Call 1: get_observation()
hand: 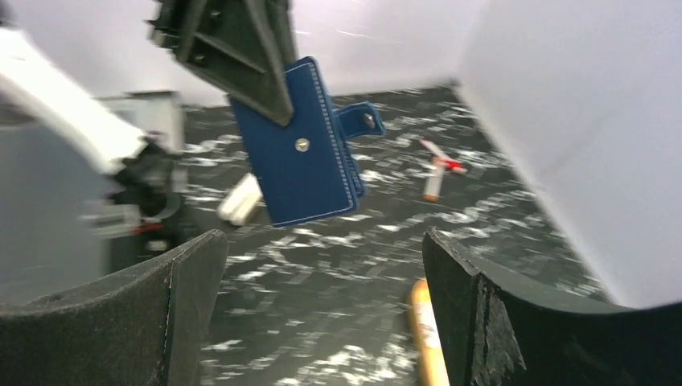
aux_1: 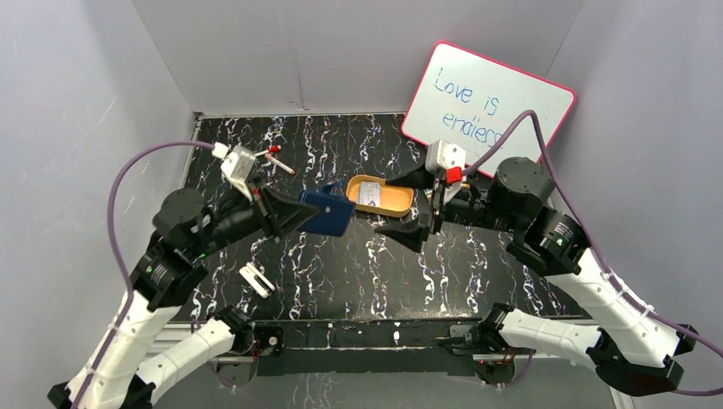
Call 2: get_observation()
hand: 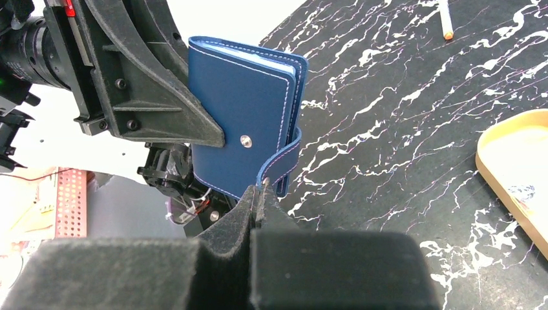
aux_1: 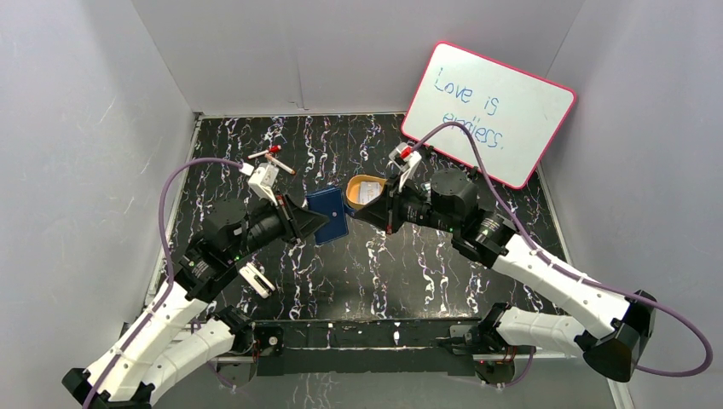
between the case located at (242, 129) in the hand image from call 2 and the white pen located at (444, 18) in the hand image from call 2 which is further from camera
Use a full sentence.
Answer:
Of the case located at (242, 129) in the hand image from call 2 and the white pen located at (444, 18) in the hand image from call 2, the camera is farther from the white pen.
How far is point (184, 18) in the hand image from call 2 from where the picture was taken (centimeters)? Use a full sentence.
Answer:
Relative to the camera, point (184, 18) in the hand image from call 2 sits at a depth of 61.9 cm.
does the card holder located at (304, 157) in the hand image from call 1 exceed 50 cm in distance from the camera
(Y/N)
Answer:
N
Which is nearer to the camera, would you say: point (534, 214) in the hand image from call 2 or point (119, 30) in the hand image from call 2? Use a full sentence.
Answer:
Checking point (534, 214) in the hand image from call 2 against point (119, 30) in the hand image from call 2, the one with less depth is point (119, 30) in the hand image from call 2.
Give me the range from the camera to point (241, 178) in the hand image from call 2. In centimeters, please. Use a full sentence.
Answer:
Measured from the camera, point (241, 178) in the hand image from call 2 is 19.5 cm away.
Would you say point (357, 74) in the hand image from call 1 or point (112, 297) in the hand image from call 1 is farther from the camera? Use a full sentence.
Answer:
Measured from the camera, the farther of point (357, 74) in the hand image from call 1 and point (112, 297) in the hand image from call 1 is point (357, 74) in the hand image from call 1.
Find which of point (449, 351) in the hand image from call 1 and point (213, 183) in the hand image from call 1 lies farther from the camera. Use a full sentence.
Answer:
Between point (449, 351) in the hand image from call 1 and point (213, 183) in the hand image from call 1, the more distant from the lens is point (213, 183) in the hand image from call 1.
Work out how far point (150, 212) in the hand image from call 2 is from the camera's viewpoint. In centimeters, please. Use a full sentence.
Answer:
The picture puts point (150, 212) in the hand image from call 2 at a depth of 62.5 cm.
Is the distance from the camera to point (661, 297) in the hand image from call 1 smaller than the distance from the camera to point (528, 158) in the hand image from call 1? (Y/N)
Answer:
Y
